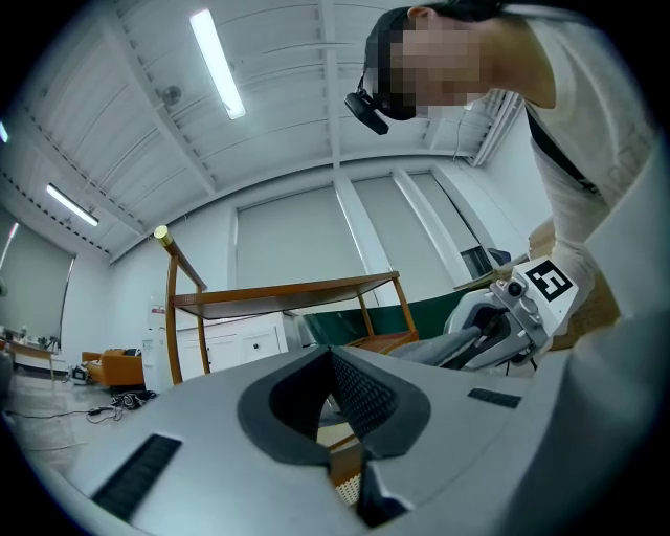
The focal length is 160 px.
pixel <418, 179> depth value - 2.44 metres
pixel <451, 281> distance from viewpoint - 1.75 metres
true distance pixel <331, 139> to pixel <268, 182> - 1.16 metres
